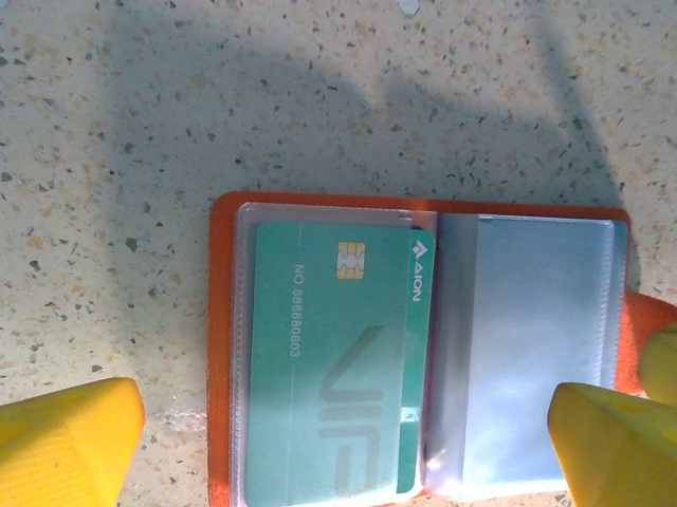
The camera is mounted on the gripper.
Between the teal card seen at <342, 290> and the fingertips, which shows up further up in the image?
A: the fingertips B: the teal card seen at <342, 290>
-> B
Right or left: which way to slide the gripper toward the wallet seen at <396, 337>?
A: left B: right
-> B
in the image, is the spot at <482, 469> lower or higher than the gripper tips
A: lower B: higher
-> A
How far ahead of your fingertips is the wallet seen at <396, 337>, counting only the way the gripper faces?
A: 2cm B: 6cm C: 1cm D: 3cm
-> D
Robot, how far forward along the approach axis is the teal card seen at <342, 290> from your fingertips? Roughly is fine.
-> 4cm.
